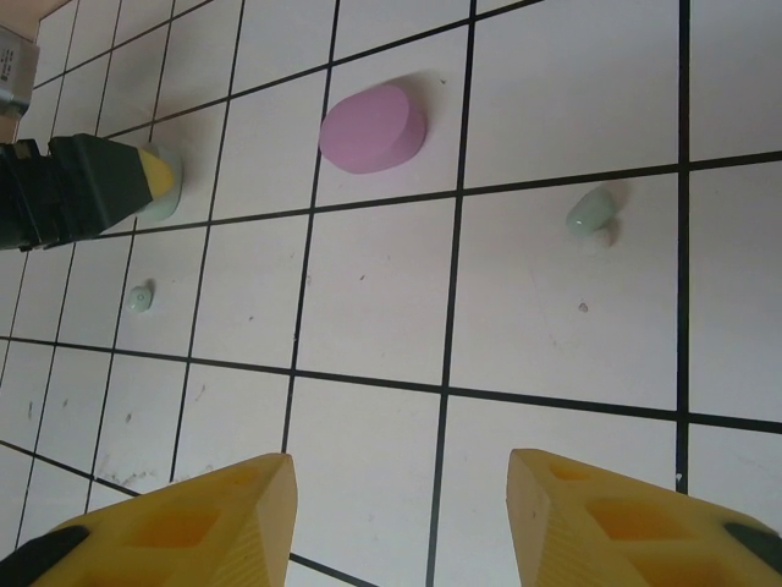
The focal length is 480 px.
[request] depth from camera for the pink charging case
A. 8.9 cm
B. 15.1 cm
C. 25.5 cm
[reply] C
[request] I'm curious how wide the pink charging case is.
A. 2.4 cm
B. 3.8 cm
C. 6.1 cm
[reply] C
